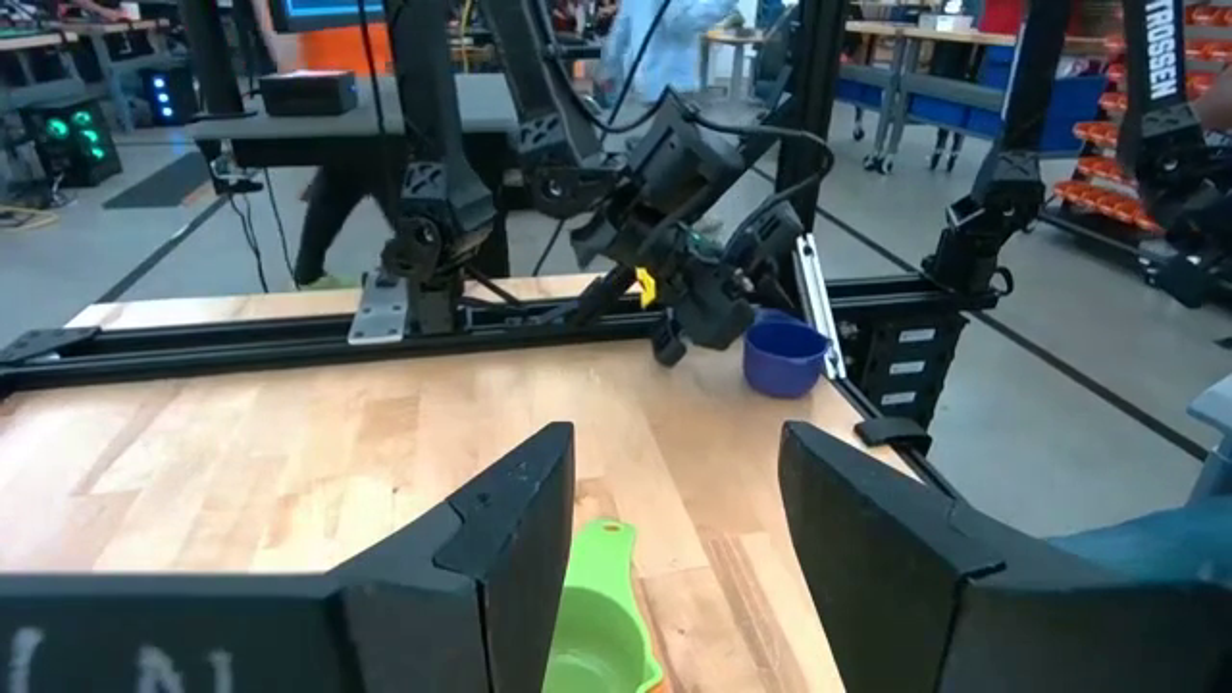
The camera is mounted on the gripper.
<question>Would a ruler show the blue cup at <784, 345> as wider than 0.04 m? (yes/no)</question>
<answer>Yes.</answer>
